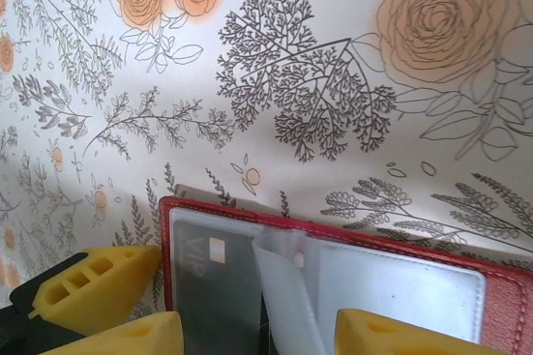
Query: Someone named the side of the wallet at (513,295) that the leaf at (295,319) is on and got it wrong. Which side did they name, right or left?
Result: right
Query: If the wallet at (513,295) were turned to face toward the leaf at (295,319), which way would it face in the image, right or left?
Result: left
